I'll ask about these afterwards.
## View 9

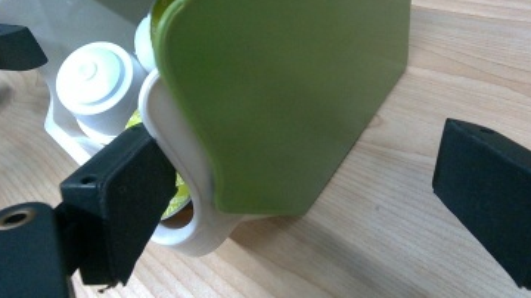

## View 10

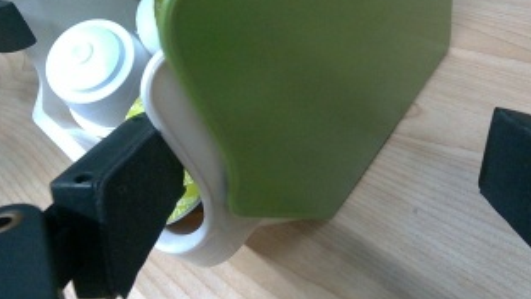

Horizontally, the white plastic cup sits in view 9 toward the left.
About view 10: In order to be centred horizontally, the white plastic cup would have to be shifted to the right.
